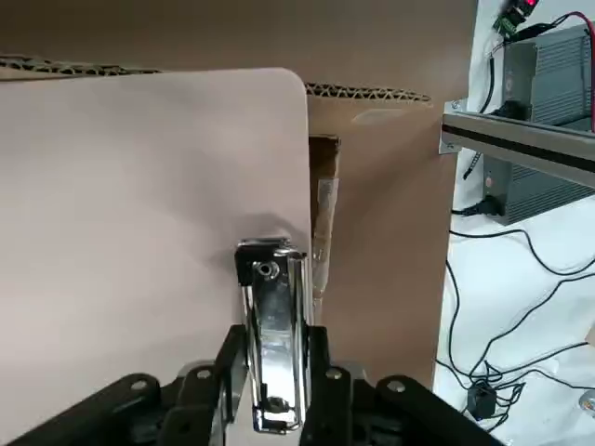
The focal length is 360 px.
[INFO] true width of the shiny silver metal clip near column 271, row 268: 23 mm
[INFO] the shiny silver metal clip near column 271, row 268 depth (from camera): 135 mm
